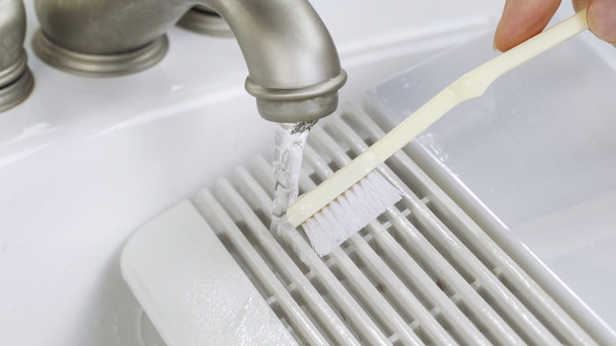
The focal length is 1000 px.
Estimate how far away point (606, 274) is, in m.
0.350
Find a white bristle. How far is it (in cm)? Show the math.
Location: (350, 212)
Opposite edges: (310, 242), (389, 183)
Apparent span = sqrt((389 - 310)**2 + (242 - 183)**2) = 99 px
Real span ~ 3.6 cm
Distance = focal length * real span / apparent span = 1000 * 3.6 / 99 = 36.4 cm
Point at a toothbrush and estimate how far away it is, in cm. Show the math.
Location: (367, 184)
Opposite edges: (306, 231), (585, 9)
Apparent span = sqrt((585 - 306)**2 + (231 - 9)**2) = 357 px
Real span ~ 12.8 cm
Distance = focal length * real span / apparent span = 1000 * 12.8 / 357 = 35.9 cm
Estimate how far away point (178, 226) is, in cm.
39.2
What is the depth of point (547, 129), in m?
0.394
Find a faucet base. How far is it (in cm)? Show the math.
Location: (99, 61)
Opposite edges: (34, 51), (160, 59)
Apparent span = sqrt((160 - 34)**2 + (59 - 51)**2) = 126 px
Real span ~ 5.2 cm
Distance = focal length * real span / apparent span = 1000 * 5.2 / 126 = 41.3 cm
